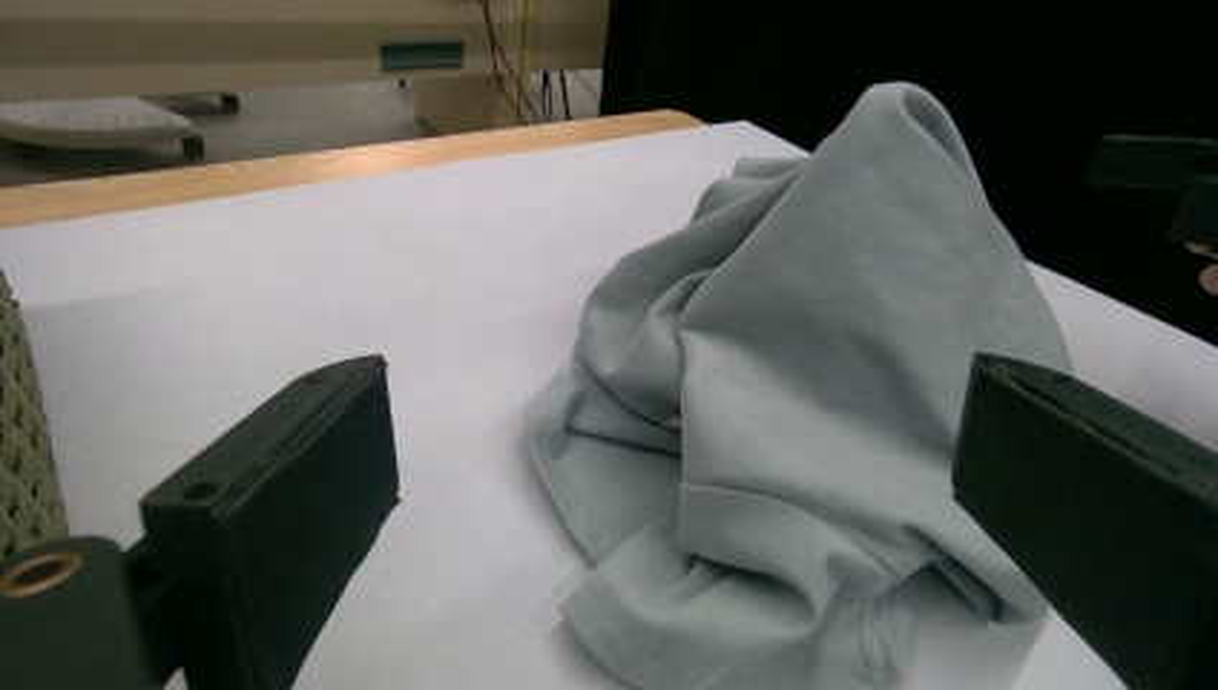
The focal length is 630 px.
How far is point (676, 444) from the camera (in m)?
0.279
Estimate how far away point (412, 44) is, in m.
1.435
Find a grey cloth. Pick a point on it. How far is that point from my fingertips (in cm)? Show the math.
Where the fingertips would meet: pixel (662, 386), depth ≈ 11.4 cm
Grey cloth: pixel (745, 412), depth ≈ 22.8 cm
Forward = object depth − fingertip depth = 22.8 − 11.4 = 11.4 cm
Right of the fingertips ≈ 4.0 cm
Down from the fingertips ≈ 1.7 cm
Distance = √(forward² + right² + down²) = √(11.4² + 4.0² + 1.7²) = 12.2 cm
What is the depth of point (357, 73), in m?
1.395
